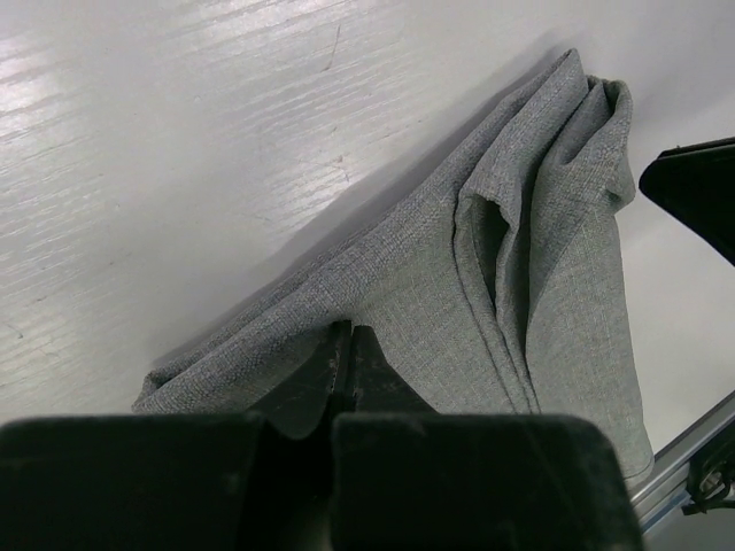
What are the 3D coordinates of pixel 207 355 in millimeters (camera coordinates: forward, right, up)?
(134, -49, -22)

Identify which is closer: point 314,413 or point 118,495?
point 118,495

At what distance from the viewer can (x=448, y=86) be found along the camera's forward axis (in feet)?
0.47

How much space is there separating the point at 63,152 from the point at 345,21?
79 mm

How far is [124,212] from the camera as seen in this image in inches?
4.55

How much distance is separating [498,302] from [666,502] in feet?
1.21

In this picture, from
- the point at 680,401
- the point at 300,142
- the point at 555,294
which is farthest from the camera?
the point at 680,401

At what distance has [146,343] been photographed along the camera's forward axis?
5.19 inches

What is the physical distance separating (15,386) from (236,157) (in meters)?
0.09

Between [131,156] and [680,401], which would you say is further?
[680,401]

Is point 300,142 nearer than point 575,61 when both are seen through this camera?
Yes

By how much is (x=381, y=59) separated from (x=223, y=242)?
71mm

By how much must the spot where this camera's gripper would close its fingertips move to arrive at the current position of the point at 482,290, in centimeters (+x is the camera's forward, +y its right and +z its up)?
(2.6, 5.0, 1.3)

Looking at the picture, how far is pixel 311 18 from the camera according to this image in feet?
0.39

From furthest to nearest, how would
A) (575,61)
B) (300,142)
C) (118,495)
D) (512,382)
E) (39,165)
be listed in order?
(512,382) → (575,61) → (300,142) → (39,165) → (118,495)

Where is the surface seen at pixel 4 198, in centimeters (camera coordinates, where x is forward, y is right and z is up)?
(10.3, -8.5, 1.9)

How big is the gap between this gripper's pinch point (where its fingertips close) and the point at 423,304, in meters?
0.03

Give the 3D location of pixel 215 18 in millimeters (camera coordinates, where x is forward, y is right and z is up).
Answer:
(108, -38, 64)

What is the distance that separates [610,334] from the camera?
0.21 m

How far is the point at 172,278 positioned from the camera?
128mm

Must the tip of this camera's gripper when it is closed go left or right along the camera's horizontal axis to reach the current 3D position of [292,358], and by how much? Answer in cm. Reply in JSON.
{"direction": "left", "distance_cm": 2.0}

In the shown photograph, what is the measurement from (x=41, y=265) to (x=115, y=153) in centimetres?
3.4

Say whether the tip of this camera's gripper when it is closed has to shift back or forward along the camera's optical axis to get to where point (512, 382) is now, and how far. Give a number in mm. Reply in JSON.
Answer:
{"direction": "forward", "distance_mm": 58}

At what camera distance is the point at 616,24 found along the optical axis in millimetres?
164

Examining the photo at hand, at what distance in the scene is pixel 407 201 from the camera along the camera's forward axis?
5.78 inches

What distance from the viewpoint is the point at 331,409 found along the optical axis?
0.257ft
